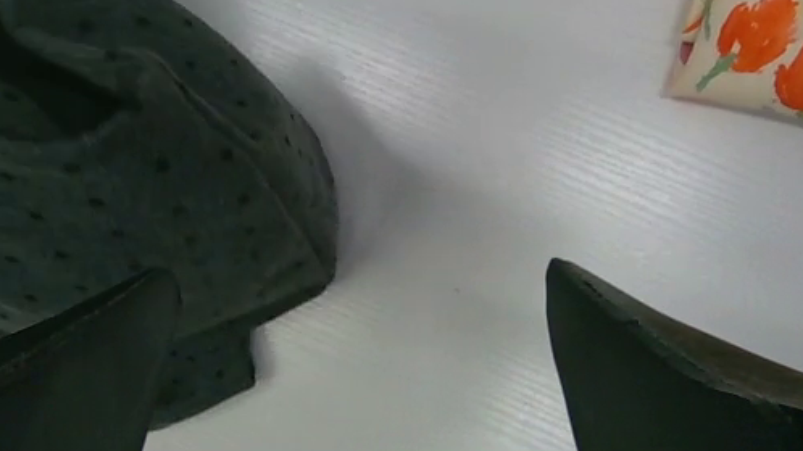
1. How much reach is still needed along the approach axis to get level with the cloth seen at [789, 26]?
5.7 in.
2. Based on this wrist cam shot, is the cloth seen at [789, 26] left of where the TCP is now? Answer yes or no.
No.
